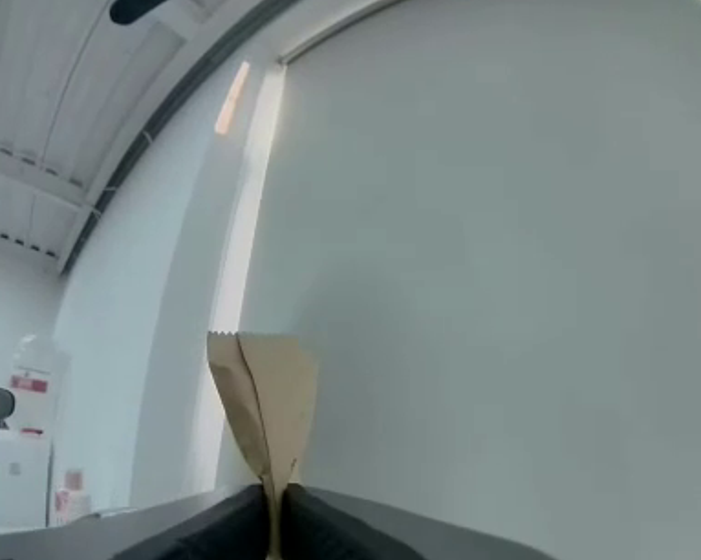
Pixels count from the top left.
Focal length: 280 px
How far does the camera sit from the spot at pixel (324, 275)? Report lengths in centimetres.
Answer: ~50.1 centimeters
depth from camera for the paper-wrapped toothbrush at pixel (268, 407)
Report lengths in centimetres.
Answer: ~8.6 centimeters
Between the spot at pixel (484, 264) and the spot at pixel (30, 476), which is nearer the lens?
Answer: the spot at pixel (484, 264)
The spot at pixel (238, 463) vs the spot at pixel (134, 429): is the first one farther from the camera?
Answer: yep
